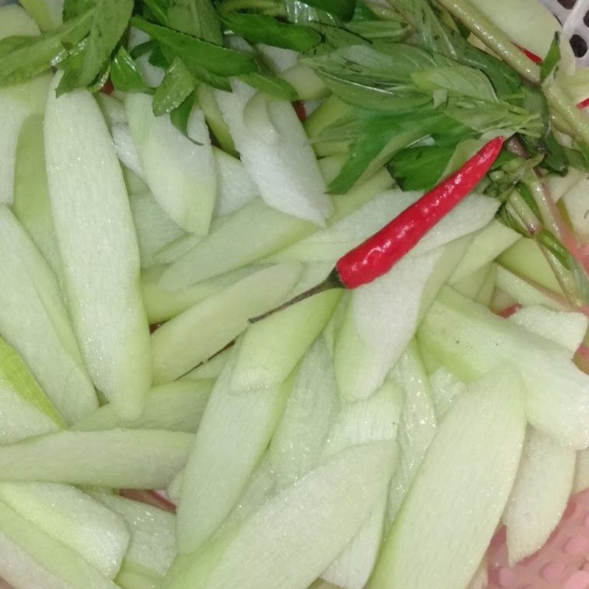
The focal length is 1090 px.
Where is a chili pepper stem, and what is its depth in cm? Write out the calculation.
Location: (305, 294)
Edges: (249, 322), (339, 277)
Span in the image = sqrt((339 - 249)^2 + (322 - 277)^2) = 101 px
Physical span ≈ 2.7 cm
Depth = focal length * physical span / span in the image = 1090 * 2.7 / 101 = 29.1 cm
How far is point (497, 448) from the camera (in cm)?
28.9
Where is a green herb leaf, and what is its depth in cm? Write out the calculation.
Location: (200, 50)
Edges: (131, 20), (256, 71)
Span in the image = sqrt((256 - 131)^2 + (71 - 20)^2) = 135 px
Physical span ≈ 3.4 cm
Depth = focal length * physical span / span in the image = 1090 * 3.4 / 135 = 27.5 cm
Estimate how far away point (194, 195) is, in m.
0.29
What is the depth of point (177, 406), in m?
0.30
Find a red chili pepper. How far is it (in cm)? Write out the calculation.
Location: (404, 227)
Edges: (252, 320), (503, 139)
Span in the image = sqrt((503 - 252)^2 + (320 - 139)^2) = 309 px
Physical span ≈ 8.4 cm
Depth = focal length * physical span / span in the image = 1090 * 8.4 / 309 = 29.6 cm
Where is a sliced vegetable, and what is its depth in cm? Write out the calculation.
Location: (104, 233)
Edges: (57, 77), (130, 416)
Span in the image = sqrt((130 - 57)^2 + (416 - 77)^2) = 347 px
Physical span ≈ 9.4 cm
Depth = focal length * physical span / span in the image = 1090 * 9.4 / 347 = 29.5 cm
